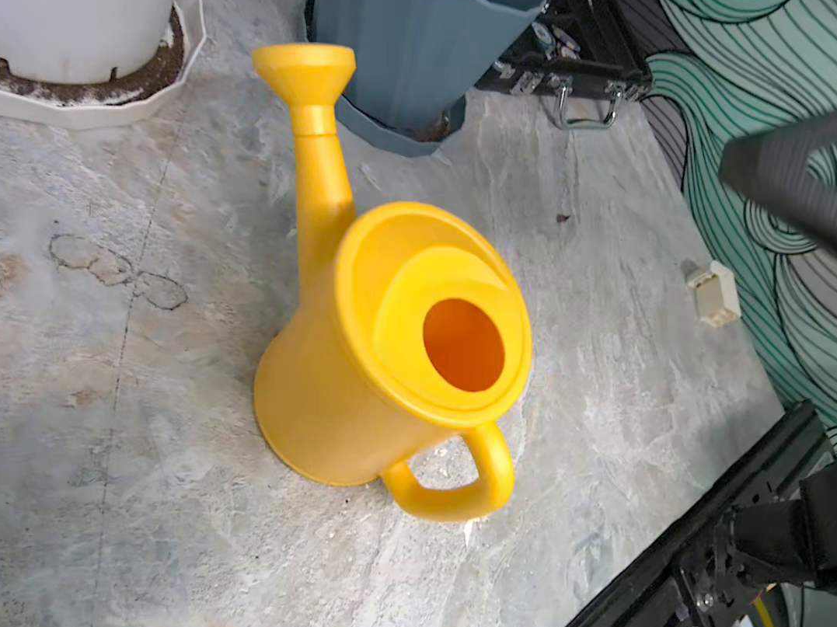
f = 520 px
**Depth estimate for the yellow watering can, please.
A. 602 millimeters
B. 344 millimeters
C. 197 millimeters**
C

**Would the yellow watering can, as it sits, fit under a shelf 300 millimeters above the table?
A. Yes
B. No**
A

